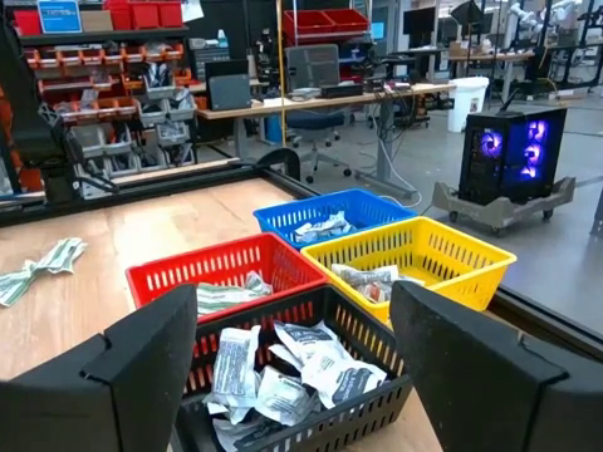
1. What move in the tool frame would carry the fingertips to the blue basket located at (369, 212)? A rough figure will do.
Go 5 inches right, 4 inches down and 15 inches forward.
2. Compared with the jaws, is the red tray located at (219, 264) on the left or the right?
It's left for the red tray located at (219, 264).
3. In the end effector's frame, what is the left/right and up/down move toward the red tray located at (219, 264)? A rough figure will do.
To center the red tray located at (219, 264) on the tool axis, the gripper moves 2 inches left and 5 inches down.
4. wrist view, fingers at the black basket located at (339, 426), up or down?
Down.
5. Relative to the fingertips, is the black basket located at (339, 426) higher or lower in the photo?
In the photo, the black basket located at (339, 426) appears lower than the fingertips.
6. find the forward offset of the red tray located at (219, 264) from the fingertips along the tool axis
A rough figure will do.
Roughly 11 inches.
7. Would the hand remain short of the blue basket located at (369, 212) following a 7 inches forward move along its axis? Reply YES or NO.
YES.
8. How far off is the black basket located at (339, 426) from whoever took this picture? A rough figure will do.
It's about 9 inches away.
